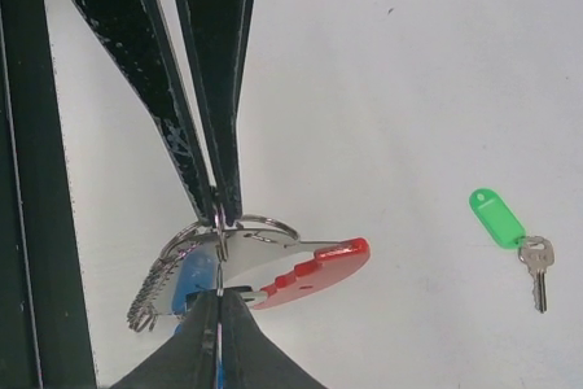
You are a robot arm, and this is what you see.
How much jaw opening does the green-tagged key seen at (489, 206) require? 2.3 cm
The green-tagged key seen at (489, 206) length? 4.8 cm
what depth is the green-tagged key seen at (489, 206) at 35.5 cm
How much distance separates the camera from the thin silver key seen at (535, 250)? 34.9 cm
